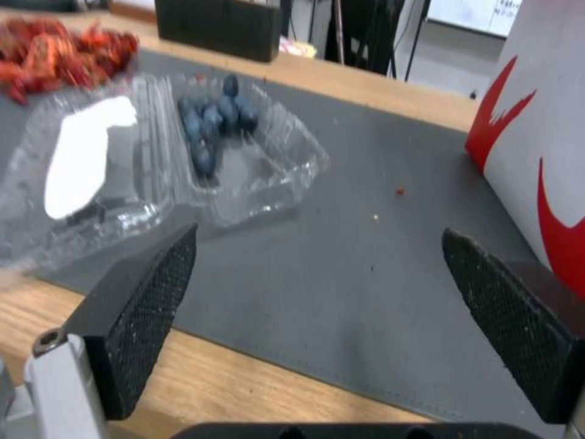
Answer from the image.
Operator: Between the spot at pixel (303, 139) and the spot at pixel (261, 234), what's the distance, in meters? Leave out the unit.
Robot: 0.069
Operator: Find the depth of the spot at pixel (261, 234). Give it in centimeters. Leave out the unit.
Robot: 21.1
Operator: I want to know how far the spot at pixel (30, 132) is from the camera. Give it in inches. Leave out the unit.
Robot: 9.8
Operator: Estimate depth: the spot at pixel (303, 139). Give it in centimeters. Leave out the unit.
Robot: 23.8
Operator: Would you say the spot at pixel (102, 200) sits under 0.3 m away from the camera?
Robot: yep
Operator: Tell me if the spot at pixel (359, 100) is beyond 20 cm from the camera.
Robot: yep
